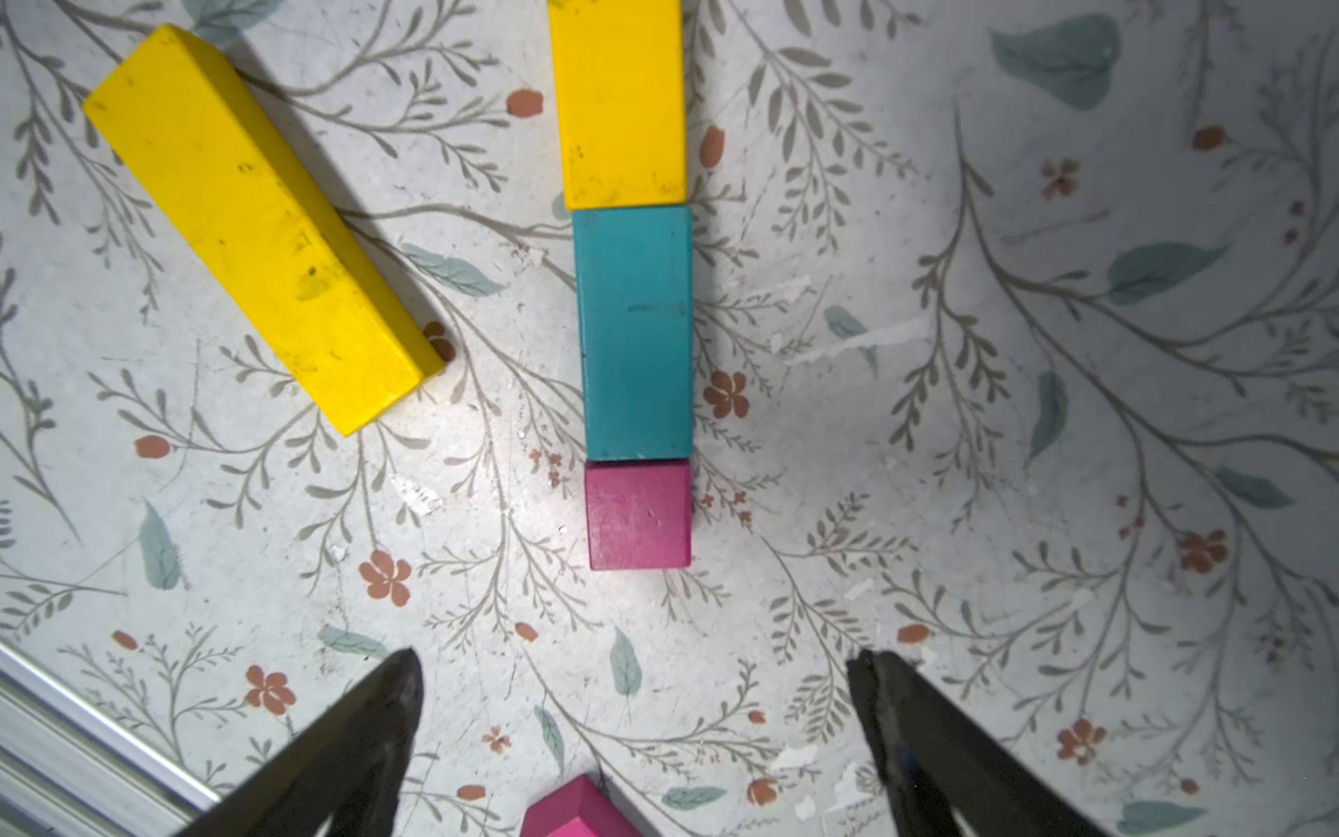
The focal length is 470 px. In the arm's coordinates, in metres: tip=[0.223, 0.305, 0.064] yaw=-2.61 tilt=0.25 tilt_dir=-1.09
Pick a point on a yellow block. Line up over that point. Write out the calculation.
Yellow block: pixel (174, 109)
Going straight down, the gripper lands at: (653, 567)
Error right in the picture ≈ -0.111 m
Error up in the picture ≈ 0.108 m
Picture right, in the arm's axes = (cos(yaw), sin(yaw)) = (cos(-2.61), sin(-2.61)) = (-0.862, -0.507)
Picture up, in the arm's axes = (-sin(yaw), cos(yaw)) = (0.507, -0.862)
Move = error right × picture right + error up × picture up = -0.111 × (-0.862, -0.507) + 0.108 × (0.507, -0.862) = (0.150, -0.037) m
Goal = tip + move = (0.223, 0.305) + (0.150, -0.037) = (0.373, 0.268) m
Distance to move = √(0.150² + (-0.037)²) = 0.154 m
Lined up already (within 0.02 m)? 0.154 ≥ 0.02, so no
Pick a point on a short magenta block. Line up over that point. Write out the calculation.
Short magenta block: pixel (639, 495)
Going straight down, the gripper lands at: (653, 567)
Error right in the picture ≈ -0.004 m
Error up in the picture ≈ 0.020 m
Picture right, in the arm's axes = (cos(yaw), sin(yaw)) = (cos(-2.61), sin(-2.61)) = (-0.862, -0.507)
Picture up, in the arm's axes = (-sin(yaw), cos(yaw)) = (0.507, -0.862)
Move = error right × picture right + error up × picture up = -0.004 × (-0.862, -0.507) + 0.020 × (0.507, -0.862) = (0.014, -0.015) m
Goal = tip + move = (0.223, 0.305) + (0.014, -0.015) = (0.237, 0.290) m
Distance to move = √(0.014² + (-0.015)²) = 0.021 m
Lined up already (within 0.02 m)? 0.021 ≥ 0.02, so no
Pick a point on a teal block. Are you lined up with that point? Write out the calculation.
Teal block: pixel (634, 245)
Going straight down, the gripper lands at: (653, 567)
Error right in the picture ≈ -0.006 m
Error up in the picture ≈ 0.081 m
Picture right, in the arm's axes = (cos(yaw), sin(yaw)) = (cos(-2.61), sin(-2.61)) = (-0.862, -0.507)
Picture up, in the arm's axes = (-sin(yaw), cos(yaw)) = (0.507, -0.862)
Move = error right × picture right + error up × picture up = -0.006 × (-0.862, -0.507) + 0.081 × (0.507, -0.862) = (0.046, -0.067) m
Goal = tip + move = (0.223, 0.305) + (0.046, -0.067) = (0.269, 0.238) m
Distance to move = √(0.046² + (-0.067)²) = 0.081 m
Lined up (within 0.02 m)? 0.081 ≥ 0.02, so no
